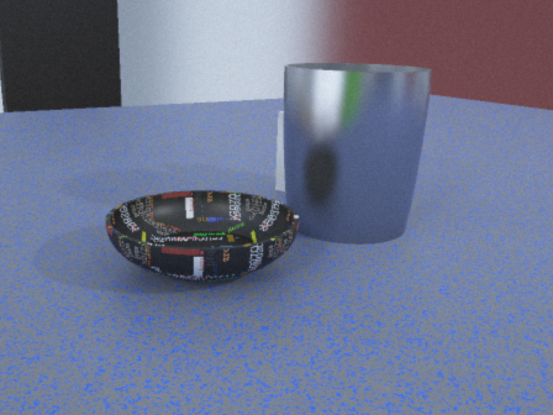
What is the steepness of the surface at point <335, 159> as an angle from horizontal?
87°
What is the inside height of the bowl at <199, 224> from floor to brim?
2.2 centimeters
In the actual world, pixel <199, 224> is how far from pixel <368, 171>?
11.2 centimeters
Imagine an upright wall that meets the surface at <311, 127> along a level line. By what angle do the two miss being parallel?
2°
